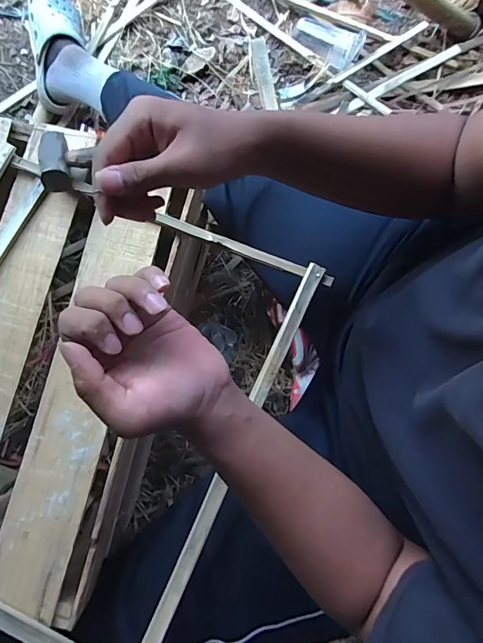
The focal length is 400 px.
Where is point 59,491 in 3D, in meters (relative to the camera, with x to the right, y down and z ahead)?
(-0.220, 0.201, 0.466)

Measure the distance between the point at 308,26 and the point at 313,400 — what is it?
2.807 ft

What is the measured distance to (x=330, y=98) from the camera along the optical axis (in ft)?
2.867

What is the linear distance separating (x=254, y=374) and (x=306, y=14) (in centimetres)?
84.4

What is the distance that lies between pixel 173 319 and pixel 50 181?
0.284 meters

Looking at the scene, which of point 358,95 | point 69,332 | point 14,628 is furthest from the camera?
point 358,95

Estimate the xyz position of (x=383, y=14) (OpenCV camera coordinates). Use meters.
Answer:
(0.326, -0.730, 0.932)

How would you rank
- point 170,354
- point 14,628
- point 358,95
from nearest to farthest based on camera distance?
point 170,354
point 14,628
point 358,95

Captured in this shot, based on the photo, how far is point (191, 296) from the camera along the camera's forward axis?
83.9 centimetres

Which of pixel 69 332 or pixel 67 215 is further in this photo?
pixel 67 215

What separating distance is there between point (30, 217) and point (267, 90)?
61.0 centimetres

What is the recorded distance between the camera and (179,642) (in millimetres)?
494

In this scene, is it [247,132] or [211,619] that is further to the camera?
[211,619]

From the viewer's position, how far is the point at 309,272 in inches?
19.14

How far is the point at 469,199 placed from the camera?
381 mm

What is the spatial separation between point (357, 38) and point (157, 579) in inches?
41.94

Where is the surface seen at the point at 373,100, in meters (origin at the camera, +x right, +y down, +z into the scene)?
(0.282, -0.491, 0.879)

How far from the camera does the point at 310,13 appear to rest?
910 millimetres

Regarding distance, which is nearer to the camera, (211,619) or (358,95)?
(211,619)

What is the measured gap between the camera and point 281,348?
0.477 meters

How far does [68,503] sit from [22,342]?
20.3cm

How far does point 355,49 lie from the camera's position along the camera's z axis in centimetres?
87.3

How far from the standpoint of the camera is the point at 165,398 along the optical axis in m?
0.253
